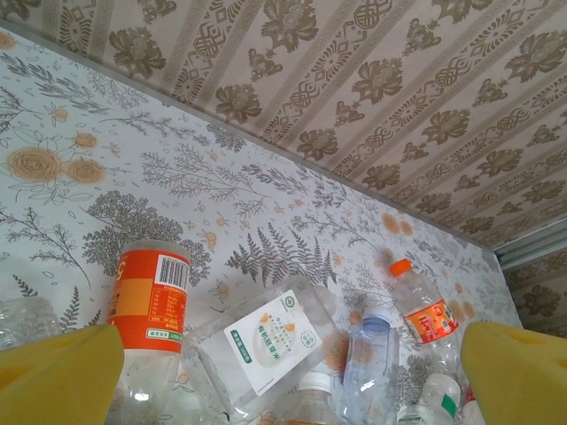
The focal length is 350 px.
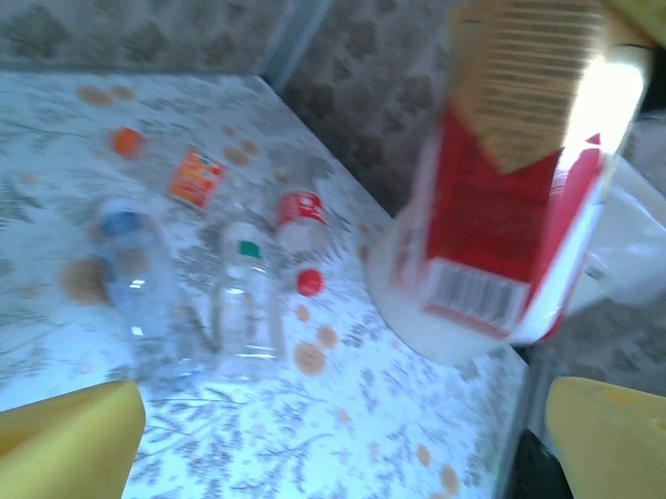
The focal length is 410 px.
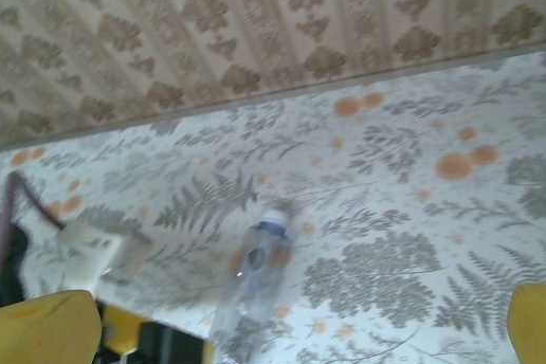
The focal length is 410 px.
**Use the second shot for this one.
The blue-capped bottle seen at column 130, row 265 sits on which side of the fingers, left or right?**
left

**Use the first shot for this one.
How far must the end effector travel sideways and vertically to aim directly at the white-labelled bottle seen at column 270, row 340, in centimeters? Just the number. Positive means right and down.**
(-1.7, 16.4)

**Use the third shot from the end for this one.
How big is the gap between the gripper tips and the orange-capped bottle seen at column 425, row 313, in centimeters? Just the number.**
41.9

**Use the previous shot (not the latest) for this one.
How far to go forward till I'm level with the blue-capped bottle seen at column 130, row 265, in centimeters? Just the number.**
26.4

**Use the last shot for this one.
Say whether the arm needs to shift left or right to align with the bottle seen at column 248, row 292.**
left

